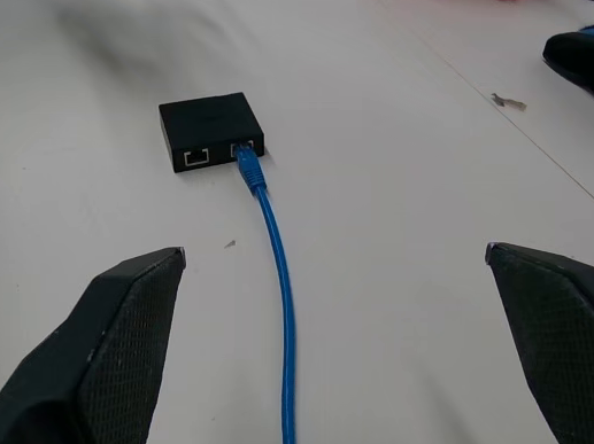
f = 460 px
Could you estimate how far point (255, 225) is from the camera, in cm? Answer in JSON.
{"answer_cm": 22.7}
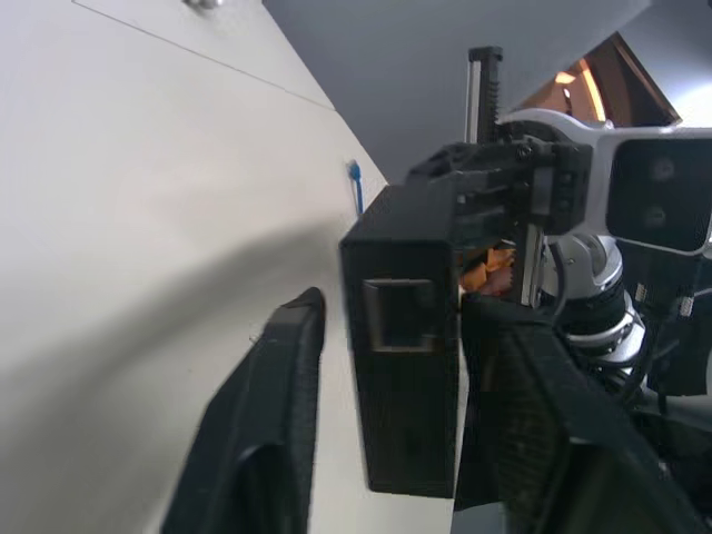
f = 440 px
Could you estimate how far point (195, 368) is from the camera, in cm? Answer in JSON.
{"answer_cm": 17.5}
